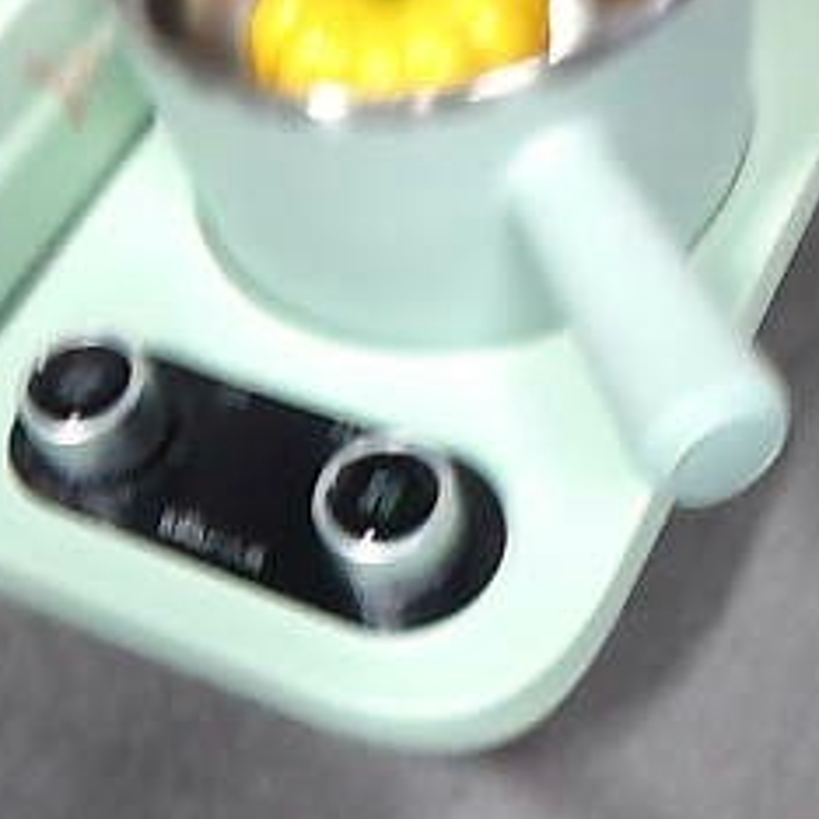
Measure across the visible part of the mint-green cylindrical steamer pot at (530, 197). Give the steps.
Physical size ~ 14.2 cm
Edge pixels: (150, 87), (748, 66)
Apparent size = sqrt((748 - 150)**2 + (87 - 66)**2) = 598 px
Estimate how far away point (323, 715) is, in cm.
35.7
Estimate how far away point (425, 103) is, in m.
0.325
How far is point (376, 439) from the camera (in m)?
0.364
